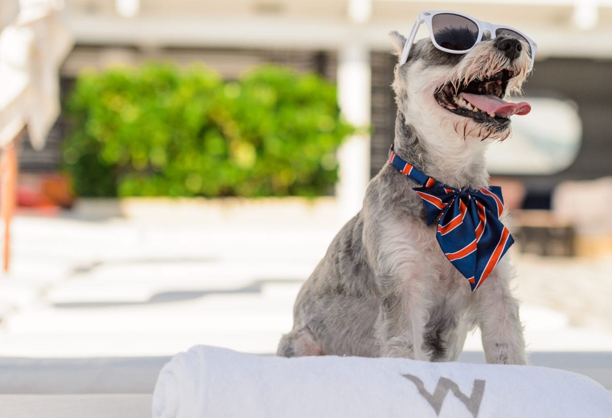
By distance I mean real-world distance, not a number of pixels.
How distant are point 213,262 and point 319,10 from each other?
11.1m

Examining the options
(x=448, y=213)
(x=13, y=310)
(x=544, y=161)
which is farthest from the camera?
(x=544, y=161)

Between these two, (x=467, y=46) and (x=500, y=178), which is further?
(x=500, y=178)

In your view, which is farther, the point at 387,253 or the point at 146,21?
the point at 146,21

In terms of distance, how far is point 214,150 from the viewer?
10146 mm

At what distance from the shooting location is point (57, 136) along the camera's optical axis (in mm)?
20010

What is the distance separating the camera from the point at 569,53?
17.0m

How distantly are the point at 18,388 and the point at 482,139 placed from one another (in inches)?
58.5

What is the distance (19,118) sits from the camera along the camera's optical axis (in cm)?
573

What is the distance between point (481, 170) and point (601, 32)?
52.0ft

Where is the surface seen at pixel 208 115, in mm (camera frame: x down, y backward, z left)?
(-1036, -10280, 1081)

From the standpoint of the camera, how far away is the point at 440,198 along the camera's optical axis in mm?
1981

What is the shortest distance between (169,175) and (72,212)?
1.58 metres

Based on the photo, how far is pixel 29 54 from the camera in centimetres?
571

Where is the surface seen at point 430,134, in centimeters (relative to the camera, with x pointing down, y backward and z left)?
(-17, -204, -28)

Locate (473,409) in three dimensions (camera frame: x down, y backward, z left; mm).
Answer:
(348, -1573, -289)

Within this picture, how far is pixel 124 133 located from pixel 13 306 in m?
6.26

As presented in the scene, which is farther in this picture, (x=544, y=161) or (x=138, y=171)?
(x=544, y=161)

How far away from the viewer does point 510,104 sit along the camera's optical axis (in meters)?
1.91

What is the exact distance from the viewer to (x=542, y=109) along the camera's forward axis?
2094cm

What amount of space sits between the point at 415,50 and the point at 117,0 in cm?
1448

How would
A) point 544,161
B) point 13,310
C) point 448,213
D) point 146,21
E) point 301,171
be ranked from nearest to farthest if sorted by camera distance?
point 448,213, point 13,310, point 301,171, point 146,21, point 544,161

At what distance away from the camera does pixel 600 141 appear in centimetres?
2049
